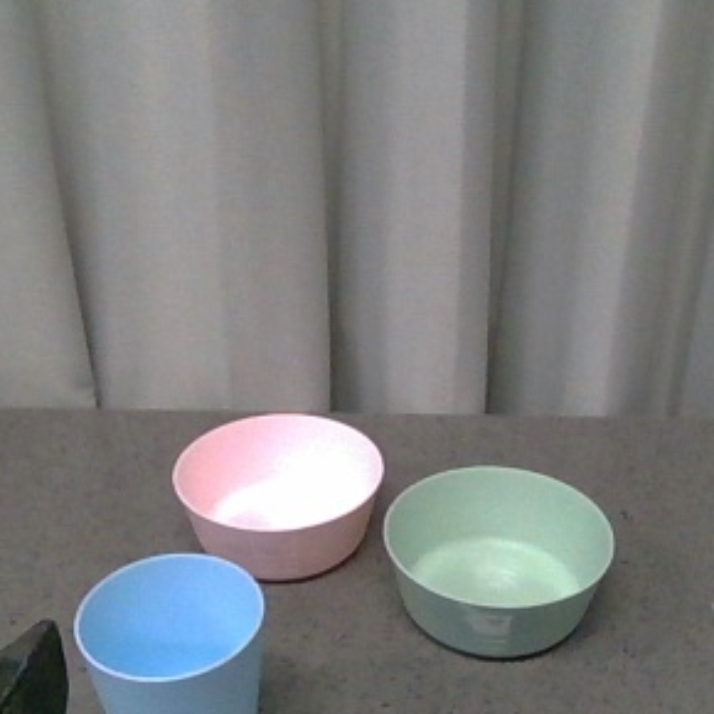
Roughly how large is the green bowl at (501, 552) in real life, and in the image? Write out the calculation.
Physical size ~ 11.4 cm
Edges: (392, 561), (611, 561)
Apparent size = 611 - 392 = 219 px
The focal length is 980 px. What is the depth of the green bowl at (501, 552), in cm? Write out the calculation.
Depth = focal length * physical size / apparent size = 980 * 11.4 / 219 = 51.0 cm
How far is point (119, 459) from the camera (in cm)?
66.1
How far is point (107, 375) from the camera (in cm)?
72.2
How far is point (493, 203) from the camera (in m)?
0.650
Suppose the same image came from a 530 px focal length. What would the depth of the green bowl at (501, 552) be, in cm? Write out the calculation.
Depth = focal length * physical size / apparent size = 530 * 11.4 / 219 = 27.6 cm
